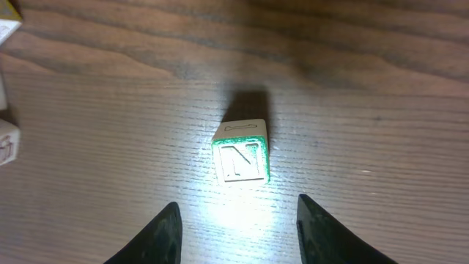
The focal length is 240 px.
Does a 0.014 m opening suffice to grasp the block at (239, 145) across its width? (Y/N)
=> N
